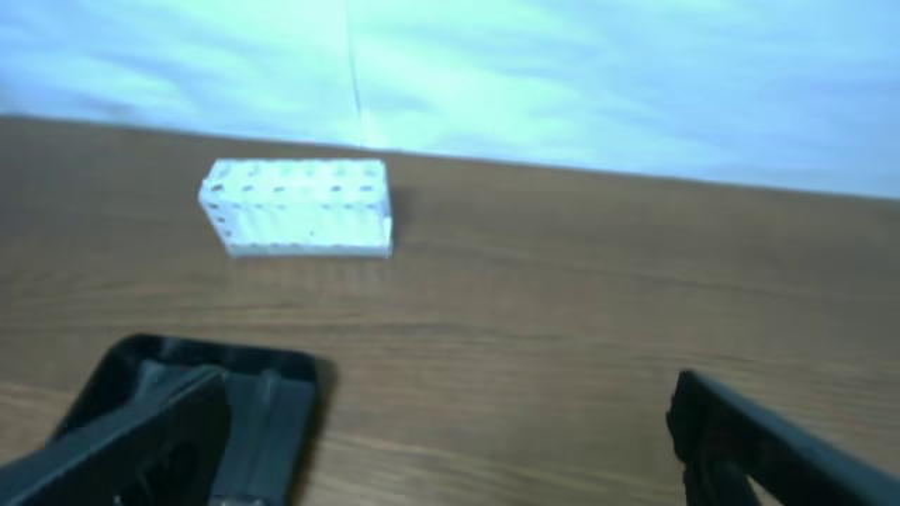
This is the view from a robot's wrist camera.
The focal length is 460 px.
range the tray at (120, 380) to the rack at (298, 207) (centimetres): 21
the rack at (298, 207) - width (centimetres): 10
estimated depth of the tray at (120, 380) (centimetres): 39
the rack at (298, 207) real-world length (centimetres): 18
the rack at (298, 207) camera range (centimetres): 45
